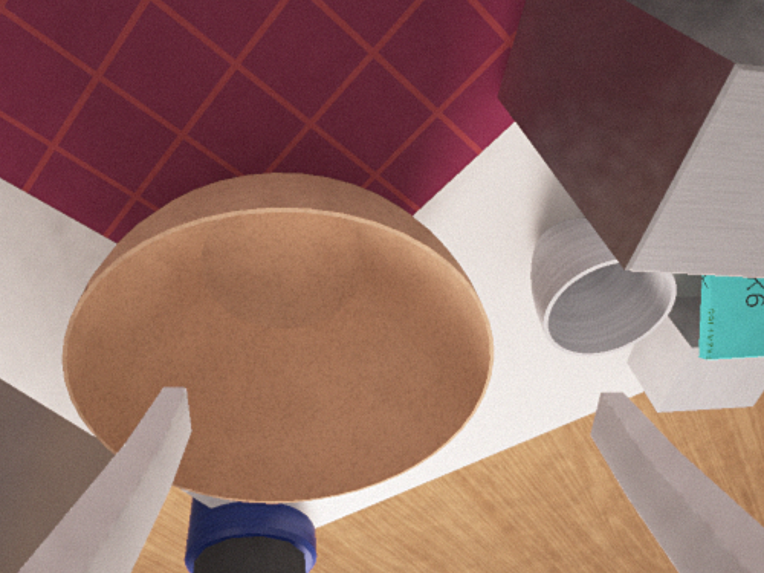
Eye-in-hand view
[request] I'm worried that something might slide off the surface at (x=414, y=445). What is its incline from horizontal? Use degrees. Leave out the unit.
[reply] 85
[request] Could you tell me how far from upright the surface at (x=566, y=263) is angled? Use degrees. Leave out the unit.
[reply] 5
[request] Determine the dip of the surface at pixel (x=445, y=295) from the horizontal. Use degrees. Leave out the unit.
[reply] 63
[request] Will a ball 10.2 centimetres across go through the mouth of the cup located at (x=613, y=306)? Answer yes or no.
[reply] No.
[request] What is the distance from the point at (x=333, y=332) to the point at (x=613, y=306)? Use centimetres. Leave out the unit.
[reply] 12.9
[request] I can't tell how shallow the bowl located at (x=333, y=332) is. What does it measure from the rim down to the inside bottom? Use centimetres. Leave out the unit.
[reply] 7.0
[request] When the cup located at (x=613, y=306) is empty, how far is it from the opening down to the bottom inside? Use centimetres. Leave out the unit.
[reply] 4.0
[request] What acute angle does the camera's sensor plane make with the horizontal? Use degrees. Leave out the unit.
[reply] 40
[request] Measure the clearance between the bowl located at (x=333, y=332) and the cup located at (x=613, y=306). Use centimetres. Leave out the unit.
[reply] 3.5
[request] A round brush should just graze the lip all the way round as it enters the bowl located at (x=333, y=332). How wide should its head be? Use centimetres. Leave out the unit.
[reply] 14.7
